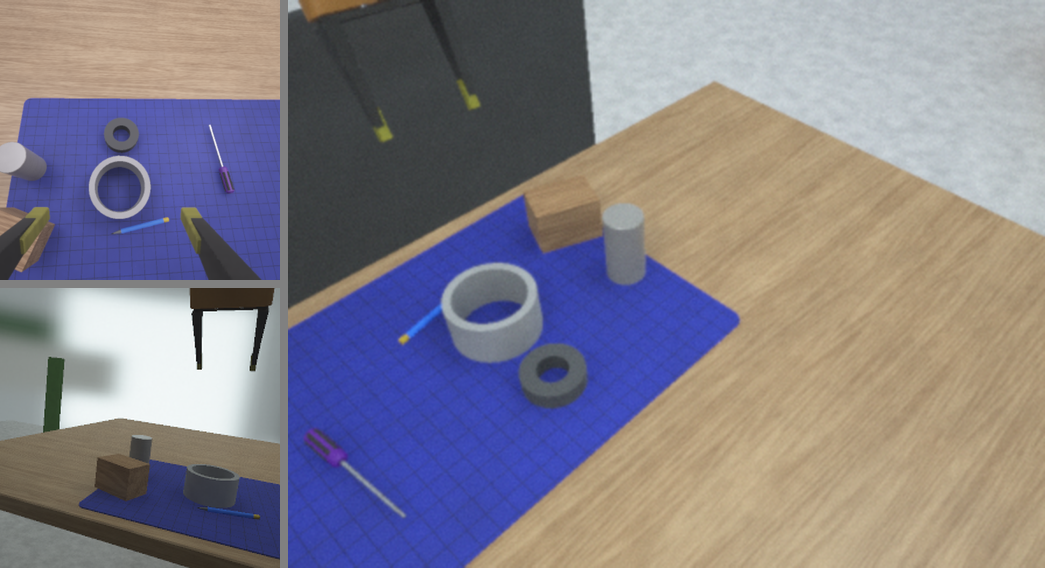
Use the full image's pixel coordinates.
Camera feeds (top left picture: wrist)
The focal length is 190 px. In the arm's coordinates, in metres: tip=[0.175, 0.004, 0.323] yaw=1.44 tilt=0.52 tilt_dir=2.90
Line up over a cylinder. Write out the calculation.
Cylinder: at (19, 162)
Where the gripper would land: (116, 208)
Gap right in the image ≈ -0.132 m
Gap up in the image ≈ 0.060 m
Image right, in the arm's axes = (cos(yaw), sin(yaw)) = (cos(1.44), sin(1.44)) = (0.130, 0.991)
Image up, in the arm's axes = (-sin(yaw), cos(yaw)) = (-0.991, 0.130)
Move = gap right * image right + gap up * image up = -0.132 * (0.130, 0.991) + 0.060 * (-0.991, 0.130) = (-0.077, -0.123) m
Target = tip + move = (0.175, 0.004) + (-0.077, -0.123) = (0.098, -0.119) m
Distance to move = sqrt((-0.077)^2 + (-0.123)^2) = 0.145 m
Already lined up (within 0.02 m)? 0.145 >= 0.02, so no
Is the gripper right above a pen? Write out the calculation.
Pen: at (141, 225)
Where the gripper would land: (116, 208)
Gap right in the image ≈ 0.043 m
Gap up in the image ≈ -0.025 m
Image right, in the arm's axes = (cos(yaw), sin(yaw)) = (cos(1.44), sin(1.44)) = (0.130, 0.991)
Image up, in the arm's axes = (-sin(yaw), cos(yaw)) = (-0.991, 0.130)
Move = gap right * image right + gap up * image up = 0.043 * (0.130, 0.991) + (-0.025) * (-0.991, 0.130) = (0.030, 0.039) m
Target = tip + move = (0.175, 0.004) + (0.030, 0.039) = (0.205, 0.043) m
Distance to move = sqrt(0.030^2 + 0.039^2) = 0.049 m
Lined up (within 0.02 m)? 0.049 >= 0.02, so no
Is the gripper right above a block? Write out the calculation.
Block: at (1, 224)
Where the gripper would land: (116, 208)
Gap right in the image ≈ -0.152 m
Gap up in the image ≈ -0.019 m
Image right, in the arm's axes = (cos(yaw), sin(yaw)) = (cos(1.44), sin(1.44)) = (0.130, 0.991)
Image up, in the arm's axes = (-sin(yaw), cos(yaw)) = (-0.991, 0.130)
Move = gap right * image right + gap up * image up = -0.152 * (0.130, 0.991) + (-0.019) * (-0.991, 0.130) = (-0.001, -0.153) m
Target = tip + move = (0.175, 0.004) + (-0.001, -0.153) = (0.174, -0.149) m
Distance to move = sqrt((-0.001)^2 + (-0.153)^2) = 0.153 m
Lined up (within 0.02 m)? 0.153 >= 0.02, so no
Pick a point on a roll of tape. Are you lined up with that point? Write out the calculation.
Roll of tape: at (123, 164)
Where the gripper would land: (116, 208)
Gap right in the image ≈ 0.011 m
Gap up in the image ≈ 0.072 m
Image right, in the arm's axes = (cos(yaw), sin(yaw)) = (cos(1.44), sin(1.44)) = (0.130, 0.991)
Image up, in the arm's axes = (-sin(yaw), cos(yaw)) = (-0.991, 0.130)
Move = gap right * image right + gap up * image up = 0.011 * (0.130, 0.991) + 0.072 * (-0.991, 0.130) = (-0.070, 0.020) m
Target = tip + move = (0.175, 0.004) + (-0.070, 0.020) = (0.105, 0.024) m
Distance to move = sqrt((-0.070)^2 + 0.020^2) = 0.073 m
Lined up (within 0.02 m)? 0.073 >= 0.02, so no
